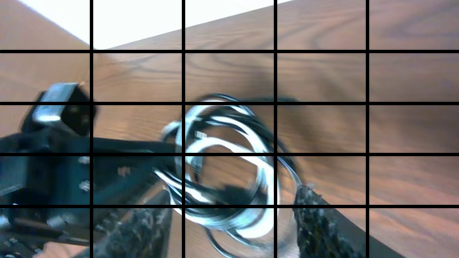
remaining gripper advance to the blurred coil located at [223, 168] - 23.9 centimeters
